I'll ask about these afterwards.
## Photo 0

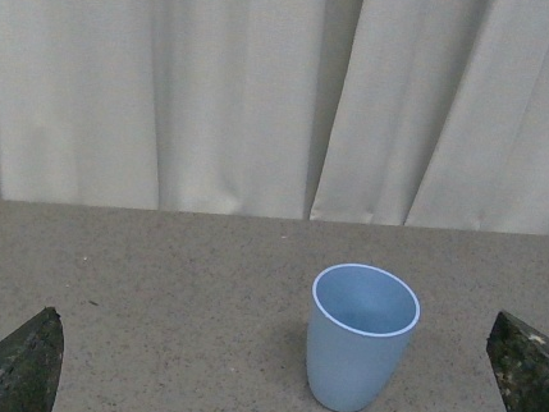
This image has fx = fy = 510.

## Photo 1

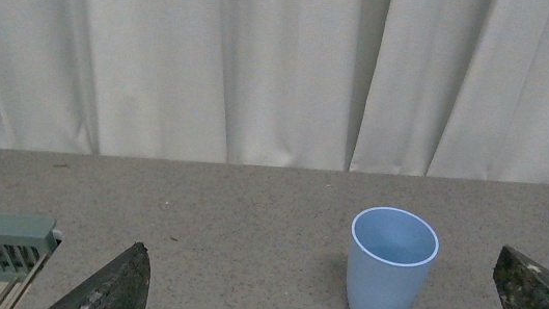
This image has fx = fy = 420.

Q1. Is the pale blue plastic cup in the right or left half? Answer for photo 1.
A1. right

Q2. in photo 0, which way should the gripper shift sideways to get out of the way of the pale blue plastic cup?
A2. left

